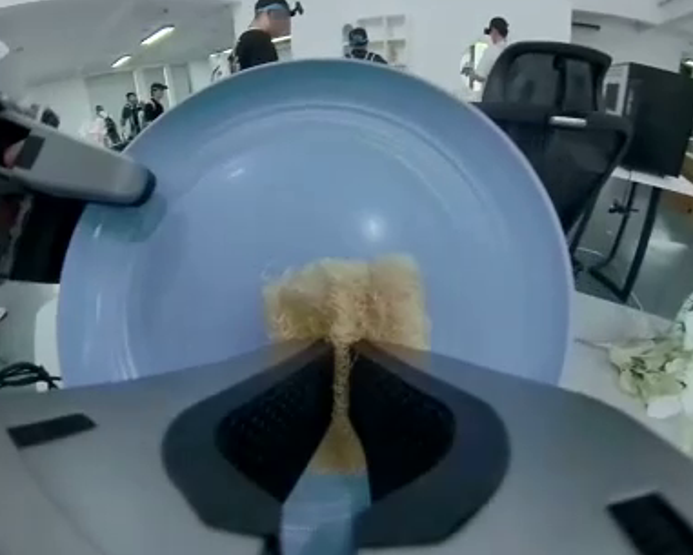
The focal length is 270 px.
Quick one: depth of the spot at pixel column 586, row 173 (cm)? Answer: approximately 53 centimetres
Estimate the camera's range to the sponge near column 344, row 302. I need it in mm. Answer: approximately 111 millimetres
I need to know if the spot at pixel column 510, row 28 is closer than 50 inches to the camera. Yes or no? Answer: no
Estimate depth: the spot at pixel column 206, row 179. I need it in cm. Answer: approximately 15 centimetres
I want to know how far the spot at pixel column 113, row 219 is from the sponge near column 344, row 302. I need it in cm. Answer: approximately 15 centimetres
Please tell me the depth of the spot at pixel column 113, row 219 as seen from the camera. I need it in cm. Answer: approximately 14 centimetres
